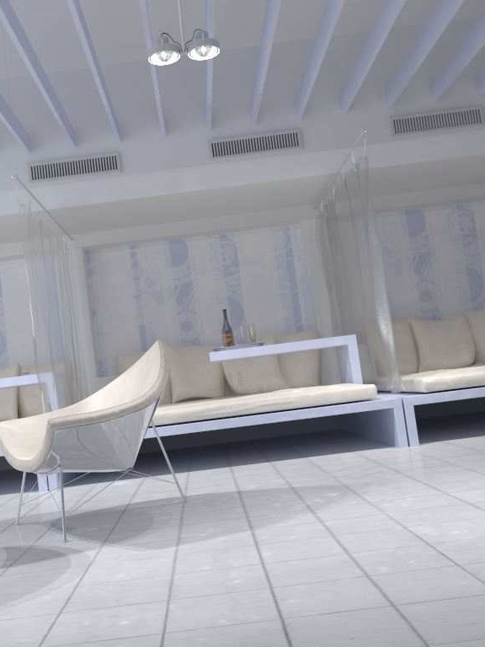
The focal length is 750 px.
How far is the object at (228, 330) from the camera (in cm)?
563.0
